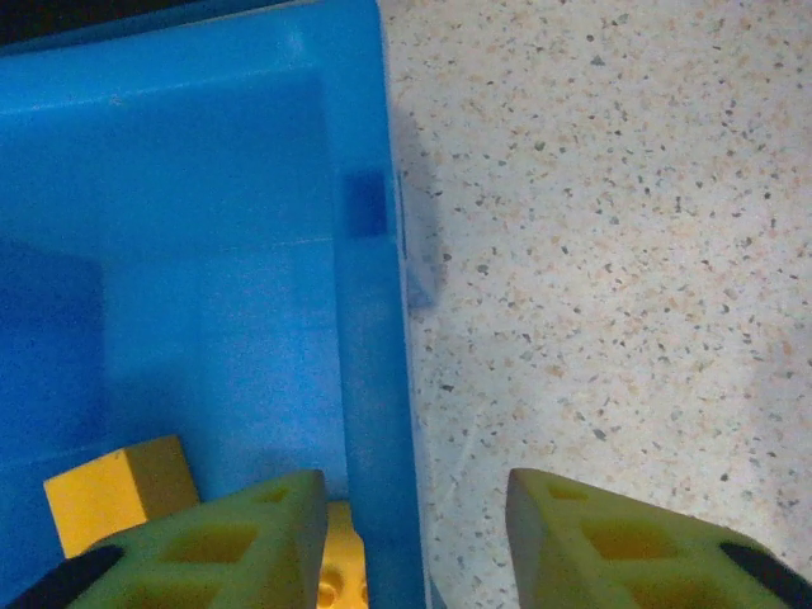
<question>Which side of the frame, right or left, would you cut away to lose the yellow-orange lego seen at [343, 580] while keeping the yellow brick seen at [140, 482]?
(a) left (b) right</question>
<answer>(b) right</answer>
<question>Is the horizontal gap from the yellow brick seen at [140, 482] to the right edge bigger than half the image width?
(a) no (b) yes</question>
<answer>(b) yes</answer>
